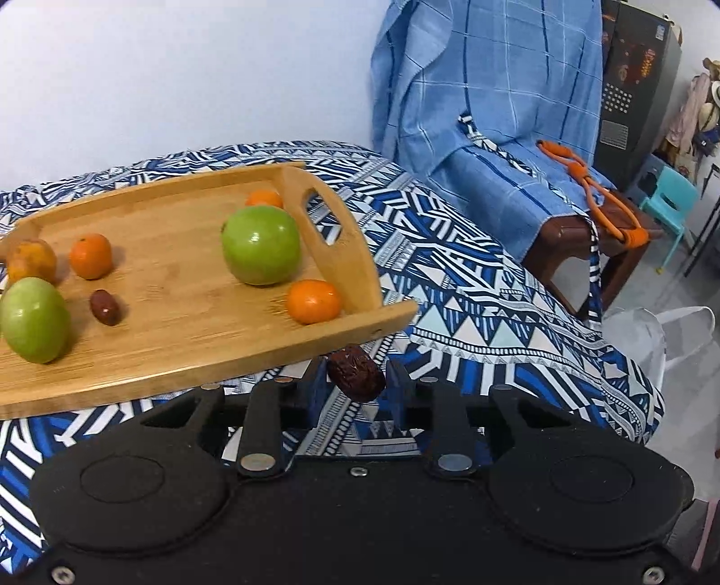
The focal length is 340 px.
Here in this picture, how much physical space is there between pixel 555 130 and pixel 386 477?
94.8cm

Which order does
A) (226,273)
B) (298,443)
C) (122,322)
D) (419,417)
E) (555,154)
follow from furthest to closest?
(555,154) > (226,273) > (122,322) > (298,443) > (419,417)

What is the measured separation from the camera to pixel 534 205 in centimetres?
40.8

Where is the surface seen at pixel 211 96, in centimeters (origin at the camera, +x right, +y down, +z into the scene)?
(-26.0, -33.0, 49.0)

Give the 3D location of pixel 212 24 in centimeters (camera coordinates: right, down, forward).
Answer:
(-24.3, -43.4, 39.8)

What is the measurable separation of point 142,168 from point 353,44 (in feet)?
1.472

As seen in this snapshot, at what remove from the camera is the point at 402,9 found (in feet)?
1.446

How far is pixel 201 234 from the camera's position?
283 mm

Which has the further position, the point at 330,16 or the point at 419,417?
the point at 330,16

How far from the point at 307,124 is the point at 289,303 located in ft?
1.730

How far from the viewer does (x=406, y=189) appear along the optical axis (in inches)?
18.44

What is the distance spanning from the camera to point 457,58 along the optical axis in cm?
51.8

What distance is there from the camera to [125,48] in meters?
0.347

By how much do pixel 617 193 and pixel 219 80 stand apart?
84.5 centimetres

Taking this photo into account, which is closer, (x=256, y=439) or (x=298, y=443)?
(x=256, y=439)

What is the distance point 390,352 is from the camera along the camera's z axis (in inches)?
9.22

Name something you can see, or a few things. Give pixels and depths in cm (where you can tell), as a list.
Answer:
- wooden stool (581, 234): 39.1 cm
- wooden tray (189, 360): 17.0 cm
- white bag (652, 333)
- blue checked cloth (495, 112): 57.7 cm
- wrinkled dark red date (355, 372): 13.9 cm

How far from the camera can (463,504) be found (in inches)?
1.88
